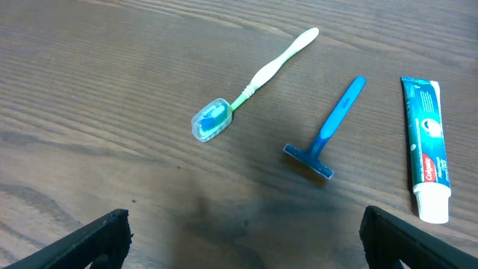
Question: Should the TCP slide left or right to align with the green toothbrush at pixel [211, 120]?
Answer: Left.

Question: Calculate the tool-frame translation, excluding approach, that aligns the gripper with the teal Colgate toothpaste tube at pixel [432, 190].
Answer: Right by 13.6 cm, down by 3.8 cm.

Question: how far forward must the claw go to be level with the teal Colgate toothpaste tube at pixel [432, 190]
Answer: About 6.5 cm.

